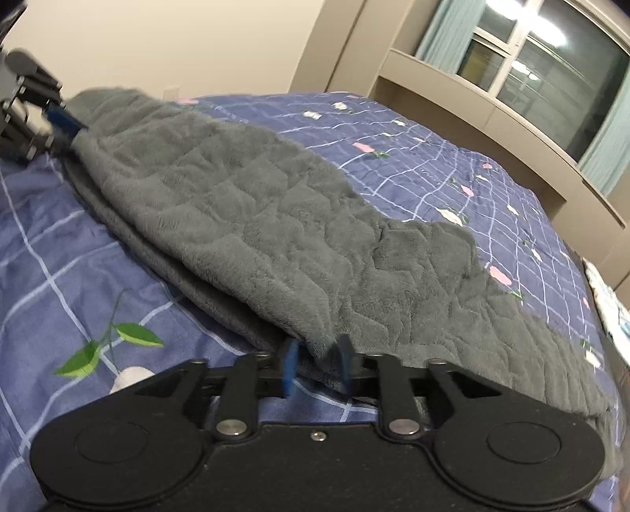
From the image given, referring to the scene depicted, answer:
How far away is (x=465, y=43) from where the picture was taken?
1.38m

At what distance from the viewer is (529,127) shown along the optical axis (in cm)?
119.3

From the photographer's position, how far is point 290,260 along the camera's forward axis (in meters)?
0.19

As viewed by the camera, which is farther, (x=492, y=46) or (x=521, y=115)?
(x=521, y=115)

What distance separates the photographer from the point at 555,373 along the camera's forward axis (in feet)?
0.69

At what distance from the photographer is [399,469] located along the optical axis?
4.4 cm

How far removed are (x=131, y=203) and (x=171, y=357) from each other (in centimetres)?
11.1

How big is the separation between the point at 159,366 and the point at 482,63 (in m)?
2.54

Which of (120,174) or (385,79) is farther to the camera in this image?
(385,79)

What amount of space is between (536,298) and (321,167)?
37.6 centimetres

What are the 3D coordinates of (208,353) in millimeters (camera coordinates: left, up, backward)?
(65, -48, -158)

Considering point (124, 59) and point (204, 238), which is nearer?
point (204, 238)

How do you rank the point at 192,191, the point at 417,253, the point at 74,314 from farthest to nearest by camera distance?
the point at 417,253
the point at 192,191
the point at 74,314

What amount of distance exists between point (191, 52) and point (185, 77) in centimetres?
13.3

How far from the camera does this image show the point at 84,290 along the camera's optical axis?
139 mm

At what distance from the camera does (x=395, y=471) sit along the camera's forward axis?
0.143 ft

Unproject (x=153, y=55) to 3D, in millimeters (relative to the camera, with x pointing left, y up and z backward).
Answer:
(691, 893, -823)

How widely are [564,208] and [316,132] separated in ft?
5.38

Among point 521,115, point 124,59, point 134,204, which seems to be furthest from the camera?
point 521,115

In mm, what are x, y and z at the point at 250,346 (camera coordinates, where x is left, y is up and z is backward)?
(40, -43, -160)

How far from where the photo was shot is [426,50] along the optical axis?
1542mm

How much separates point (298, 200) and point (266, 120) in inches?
13.27

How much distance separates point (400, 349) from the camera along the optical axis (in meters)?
0.17
